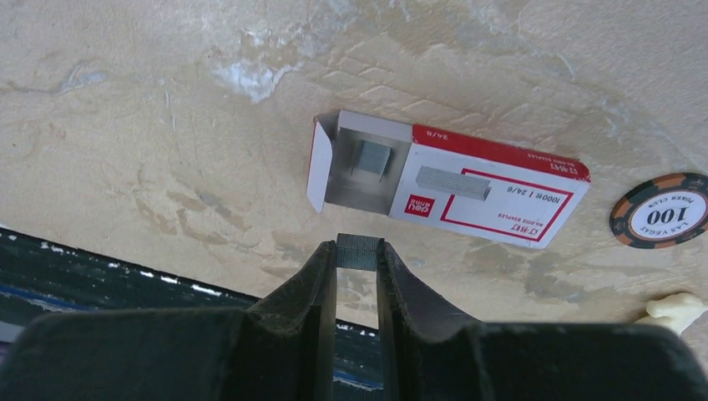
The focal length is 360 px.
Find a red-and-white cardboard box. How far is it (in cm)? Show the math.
Location: (428, 175)
Edge pixels: (310, 157), (578, 202)
Size in pixels = sqrt((578 - 310)^2 + (202 - 157)^2) = 272 px
Physical size: about 10.2 cm
Depth = focal length * physical size / size in pixels = 360 * 10.2 / 272 = 13.5 cm
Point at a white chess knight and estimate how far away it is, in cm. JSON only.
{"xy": [675, 311], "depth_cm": 17.8}
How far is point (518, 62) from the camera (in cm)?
12.0
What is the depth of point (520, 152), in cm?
13.6
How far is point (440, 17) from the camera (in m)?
0.11
